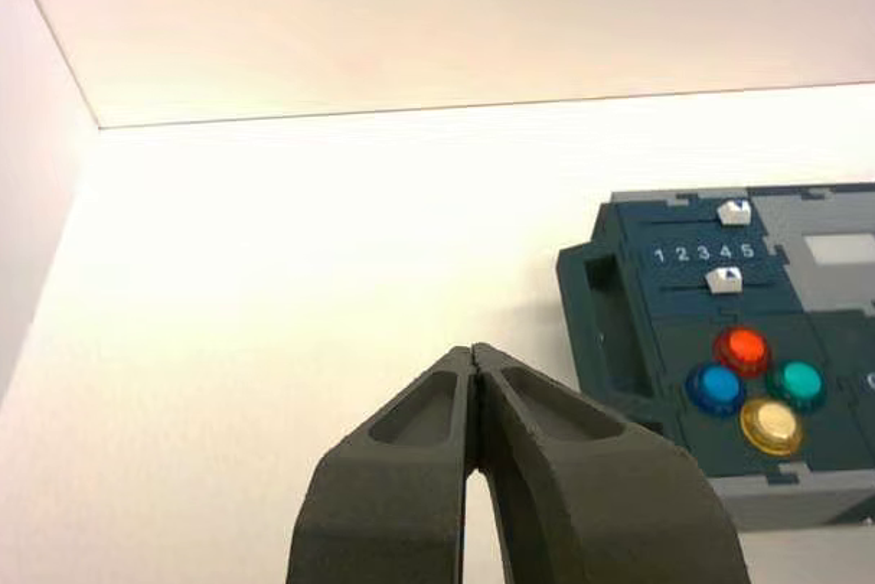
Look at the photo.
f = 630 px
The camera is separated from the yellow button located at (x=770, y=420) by 0.337 m.
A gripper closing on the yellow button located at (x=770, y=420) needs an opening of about 0.030 m.
